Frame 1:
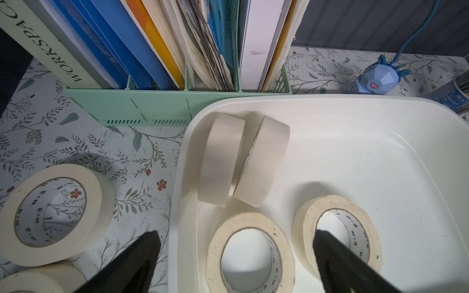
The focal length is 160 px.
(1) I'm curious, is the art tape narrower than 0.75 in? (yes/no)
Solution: no
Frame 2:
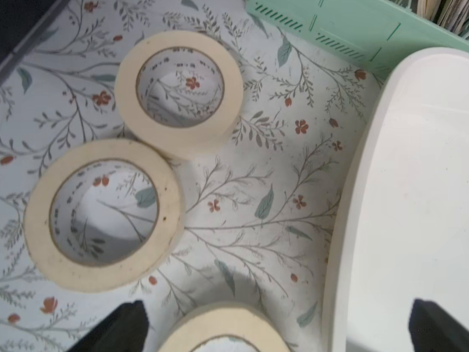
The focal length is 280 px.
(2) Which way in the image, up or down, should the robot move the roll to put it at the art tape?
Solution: up
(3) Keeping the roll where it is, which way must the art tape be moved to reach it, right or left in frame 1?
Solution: left
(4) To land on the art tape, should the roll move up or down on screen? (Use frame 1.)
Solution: up
